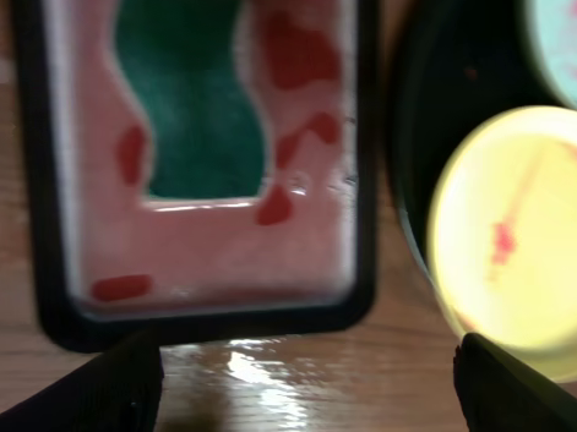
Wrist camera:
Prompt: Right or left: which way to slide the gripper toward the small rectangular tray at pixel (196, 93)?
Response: left

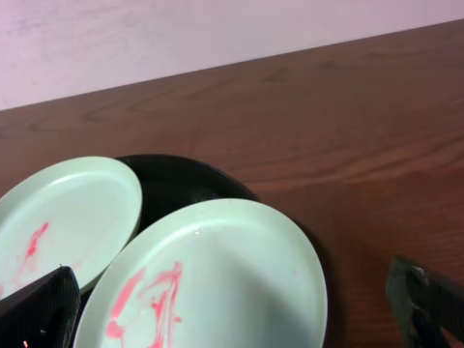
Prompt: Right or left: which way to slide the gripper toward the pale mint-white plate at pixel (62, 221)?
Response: left

